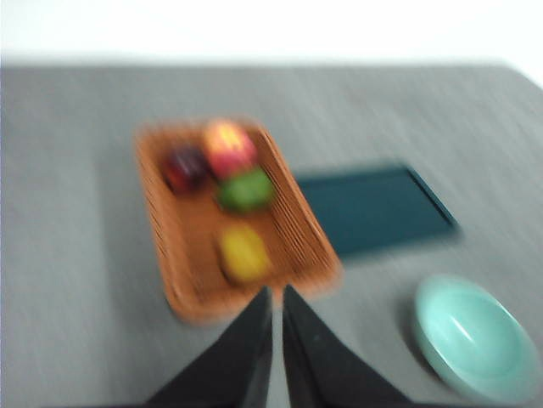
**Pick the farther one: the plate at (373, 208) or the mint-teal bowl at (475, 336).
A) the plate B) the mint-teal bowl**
A

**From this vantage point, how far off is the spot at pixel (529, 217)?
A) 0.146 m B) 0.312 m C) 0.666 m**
C

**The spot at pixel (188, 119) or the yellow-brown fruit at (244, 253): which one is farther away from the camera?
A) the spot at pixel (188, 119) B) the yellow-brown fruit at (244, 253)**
A

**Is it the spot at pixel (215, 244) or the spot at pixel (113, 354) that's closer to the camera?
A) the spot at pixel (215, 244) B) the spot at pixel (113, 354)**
B

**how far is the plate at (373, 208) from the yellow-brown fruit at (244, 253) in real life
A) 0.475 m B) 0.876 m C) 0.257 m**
C

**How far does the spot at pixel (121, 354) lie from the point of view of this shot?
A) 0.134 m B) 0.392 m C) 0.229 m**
B

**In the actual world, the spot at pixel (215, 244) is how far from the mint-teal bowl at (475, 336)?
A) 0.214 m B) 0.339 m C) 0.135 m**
B

